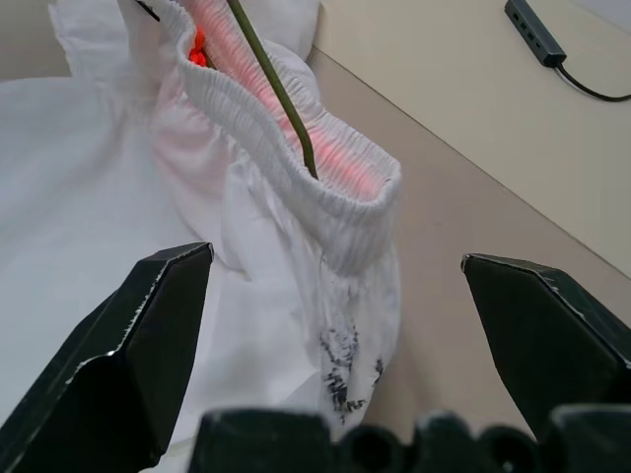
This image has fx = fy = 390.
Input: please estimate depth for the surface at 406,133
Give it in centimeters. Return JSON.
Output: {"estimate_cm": 33.2}
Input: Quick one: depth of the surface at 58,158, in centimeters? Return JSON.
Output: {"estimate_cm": 24.8}
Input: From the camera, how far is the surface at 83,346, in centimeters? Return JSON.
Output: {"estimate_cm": 5.8}
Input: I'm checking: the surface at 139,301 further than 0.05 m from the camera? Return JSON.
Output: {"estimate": true}
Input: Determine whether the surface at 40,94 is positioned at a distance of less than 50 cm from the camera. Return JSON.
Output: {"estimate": true}
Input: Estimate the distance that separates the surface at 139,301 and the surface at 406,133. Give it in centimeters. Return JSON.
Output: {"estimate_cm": 30.5}
